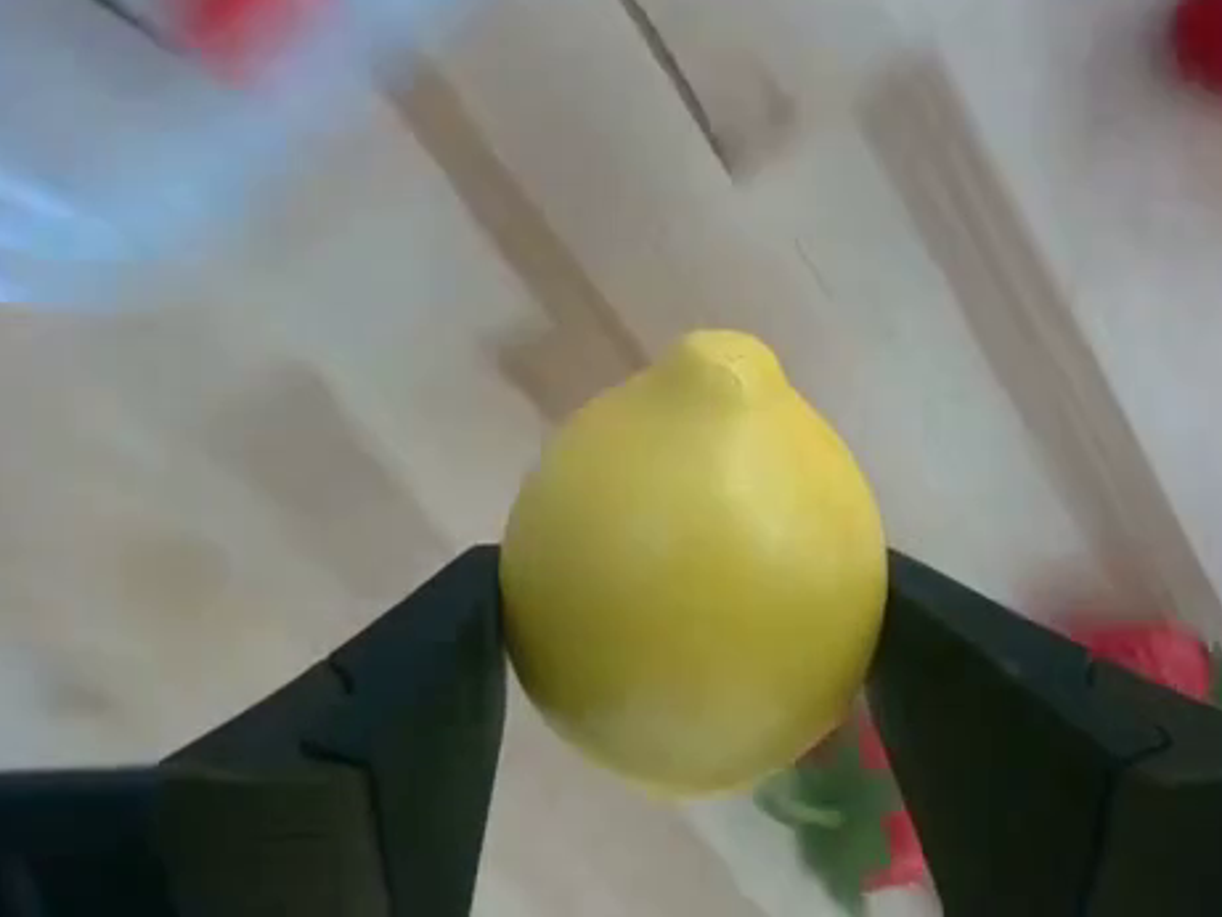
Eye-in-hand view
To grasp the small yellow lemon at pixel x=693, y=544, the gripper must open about 4.5 centimetres.
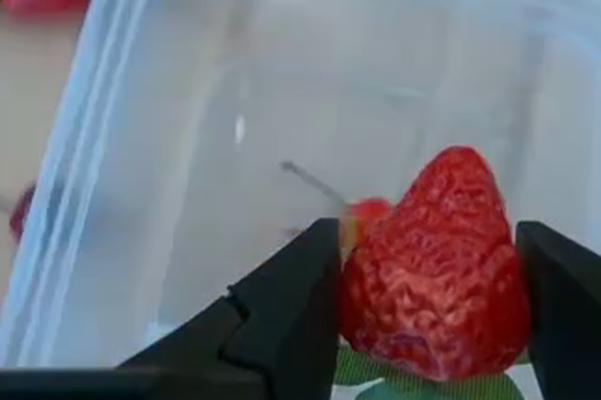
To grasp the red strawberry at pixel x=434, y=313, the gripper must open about 2.7 centimetres.
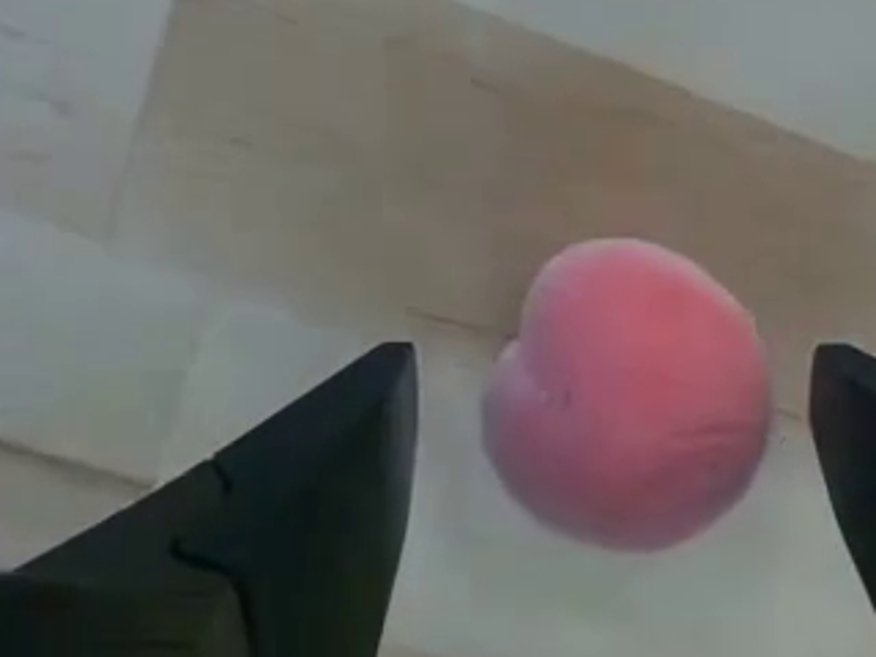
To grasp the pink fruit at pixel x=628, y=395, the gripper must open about 3.2 centimetres.
